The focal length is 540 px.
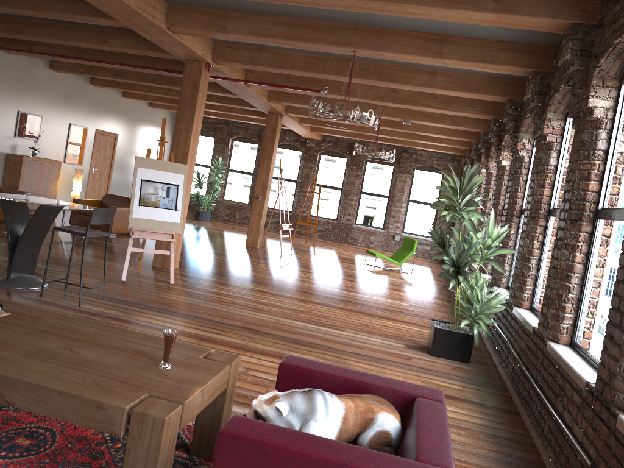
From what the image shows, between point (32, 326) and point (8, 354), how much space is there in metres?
0.44

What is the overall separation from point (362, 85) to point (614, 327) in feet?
21.6

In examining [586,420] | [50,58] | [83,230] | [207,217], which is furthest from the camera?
[207,217]

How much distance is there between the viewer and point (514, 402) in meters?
4.67

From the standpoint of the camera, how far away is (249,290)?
7432 mm

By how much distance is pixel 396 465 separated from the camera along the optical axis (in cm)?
192

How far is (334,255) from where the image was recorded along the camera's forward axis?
536 inches

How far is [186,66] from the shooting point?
7.88 metres

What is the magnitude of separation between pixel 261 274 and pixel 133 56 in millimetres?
4524

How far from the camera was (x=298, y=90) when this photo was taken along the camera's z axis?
29.7 ft

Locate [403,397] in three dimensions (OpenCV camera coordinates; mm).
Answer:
(455, 941, 2693)

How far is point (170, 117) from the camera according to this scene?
17.4 m

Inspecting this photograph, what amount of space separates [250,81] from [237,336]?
15.3 ft

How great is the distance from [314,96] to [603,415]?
4.16 m

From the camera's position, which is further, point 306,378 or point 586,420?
point 586,420

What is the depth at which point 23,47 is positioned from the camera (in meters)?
10.1

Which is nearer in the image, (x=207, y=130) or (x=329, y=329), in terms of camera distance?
(x=329, y=329)

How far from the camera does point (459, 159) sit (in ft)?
52.6

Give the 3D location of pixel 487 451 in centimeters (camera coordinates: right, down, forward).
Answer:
(116, 161, 359)

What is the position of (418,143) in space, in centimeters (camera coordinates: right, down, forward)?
(286, -175, 1444)

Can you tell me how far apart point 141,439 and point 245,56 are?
6.40m

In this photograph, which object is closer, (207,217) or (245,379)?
(245,379)

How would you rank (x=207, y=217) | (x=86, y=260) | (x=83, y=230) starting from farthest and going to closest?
(x=207, y=217) > (x=86, y=260) > (x=83, y=230)
